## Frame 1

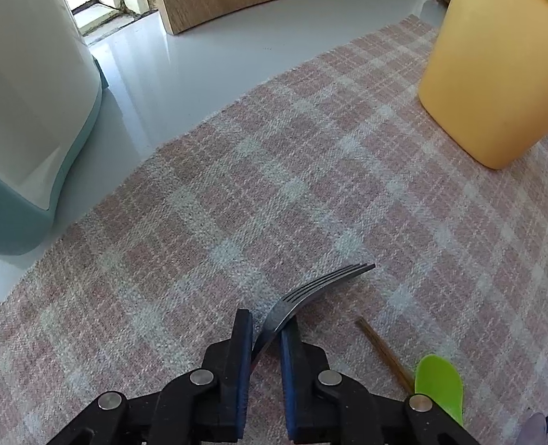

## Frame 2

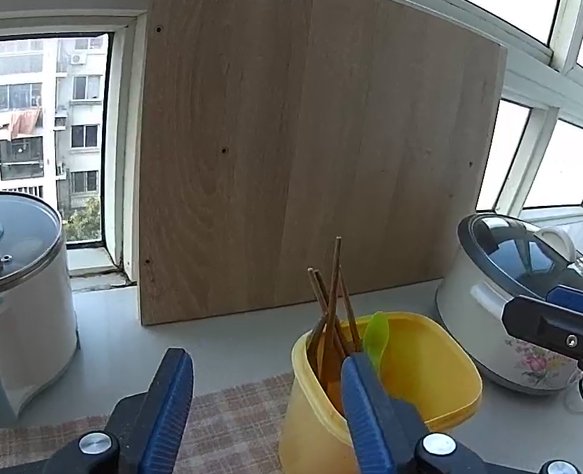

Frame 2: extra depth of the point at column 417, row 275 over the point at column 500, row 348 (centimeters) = 22
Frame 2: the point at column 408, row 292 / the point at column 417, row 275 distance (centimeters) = 4
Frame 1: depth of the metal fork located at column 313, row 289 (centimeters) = 13
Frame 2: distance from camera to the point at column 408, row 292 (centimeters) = 66
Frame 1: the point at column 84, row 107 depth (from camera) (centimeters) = 14
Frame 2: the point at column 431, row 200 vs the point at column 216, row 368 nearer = point at column 216, row 368
